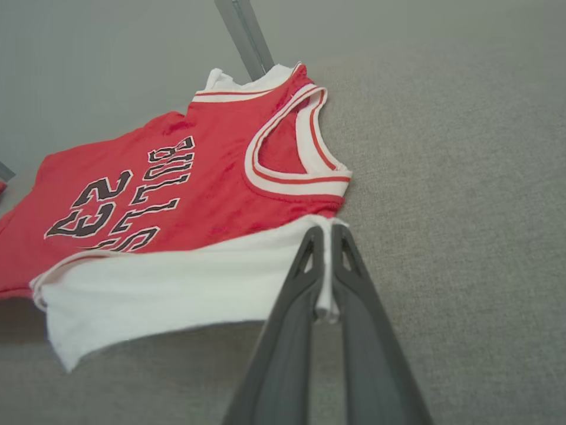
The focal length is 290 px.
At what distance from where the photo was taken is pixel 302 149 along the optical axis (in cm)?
24.5

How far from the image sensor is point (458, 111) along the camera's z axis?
0.214 metres

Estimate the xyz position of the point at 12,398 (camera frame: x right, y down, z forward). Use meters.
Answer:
(-0.195, 0.134, 0.219)

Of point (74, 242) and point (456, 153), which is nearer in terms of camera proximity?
point (456, 153)

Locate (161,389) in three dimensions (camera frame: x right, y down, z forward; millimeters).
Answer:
(-69, 101, 173)

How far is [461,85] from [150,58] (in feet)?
2.575

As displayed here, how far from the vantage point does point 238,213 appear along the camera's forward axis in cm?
22.6

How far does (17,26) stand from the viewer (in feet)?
2.442

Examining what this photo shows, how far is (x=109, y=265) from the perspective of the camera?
14.7 centimetres

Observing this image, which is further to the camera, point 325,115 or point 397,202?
point 325,115

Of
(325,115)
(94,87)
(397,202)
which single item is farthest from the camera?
(94,87)

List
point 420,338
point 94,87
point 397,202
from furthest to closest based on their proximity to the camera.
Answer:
point 94,87
point 397,202
point 420,338

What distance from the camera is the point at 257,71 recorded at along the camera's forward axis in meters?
0.770

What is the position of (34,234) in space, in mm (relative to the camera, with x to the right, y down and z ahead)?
(-262, 23, 330)

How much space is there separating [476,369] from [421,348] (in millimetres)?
23

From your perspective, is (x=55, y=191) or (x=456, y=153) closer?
(x=456, y=153)

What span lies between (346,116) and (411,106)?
0.057 meters

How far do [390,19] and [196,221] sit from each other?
0.691 meters

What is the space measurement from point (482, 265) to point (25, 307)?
356 millimetres

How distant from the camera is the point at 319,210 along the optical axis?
0.195 metres

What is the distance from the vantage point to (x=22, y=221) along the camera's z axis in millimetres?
366

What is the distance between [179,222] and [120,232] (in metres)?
0.063

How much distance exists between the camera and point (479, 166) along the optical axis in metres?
0.174
